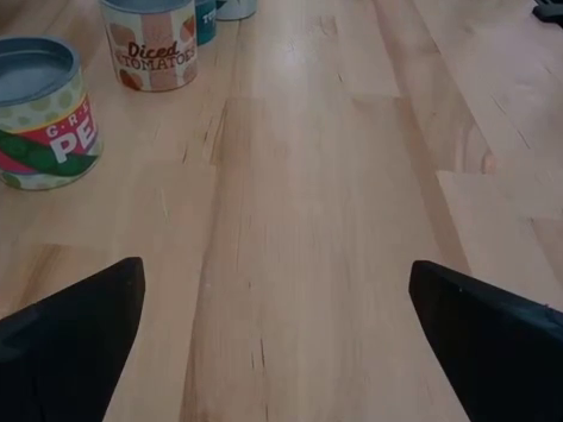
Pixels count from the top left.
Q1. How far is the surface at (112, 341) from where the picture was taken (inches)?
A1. It's about 3.2 in away.

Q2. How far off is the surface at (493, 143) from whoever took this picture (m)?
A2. Around 0.286 m.

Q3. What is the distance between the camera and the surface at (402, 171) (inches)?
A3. Depth: 10.0 in.

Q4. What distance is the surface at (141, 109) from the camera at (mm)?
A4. Maybe 262 mm.

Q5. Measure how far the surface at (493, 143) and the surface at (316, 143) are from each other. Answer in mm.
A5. About 130 mm, straight-line.

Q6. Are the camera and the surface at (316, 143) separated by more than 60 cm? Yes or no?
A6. no

